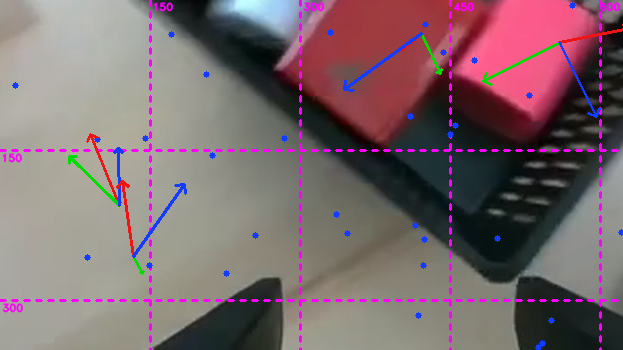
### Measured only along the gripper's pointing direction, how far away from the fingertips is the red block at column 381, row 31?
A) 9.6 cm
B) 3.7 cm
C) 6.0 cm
A) 9.6 cm

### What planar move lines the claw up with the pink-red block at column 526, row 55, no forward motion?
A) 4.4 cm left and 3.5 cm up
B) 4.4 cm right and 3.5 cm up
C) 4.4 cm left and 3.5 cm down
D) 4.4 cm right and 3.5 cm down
B) 4.4 cm right and 3.5 cm up

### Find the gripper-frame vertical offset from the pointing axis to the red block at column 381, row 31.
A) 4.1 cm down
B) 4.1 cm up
B) 4.1 cm up

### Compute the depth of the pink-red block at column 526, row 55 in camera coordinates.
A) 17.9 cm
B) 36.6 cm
A) 17.9 cm

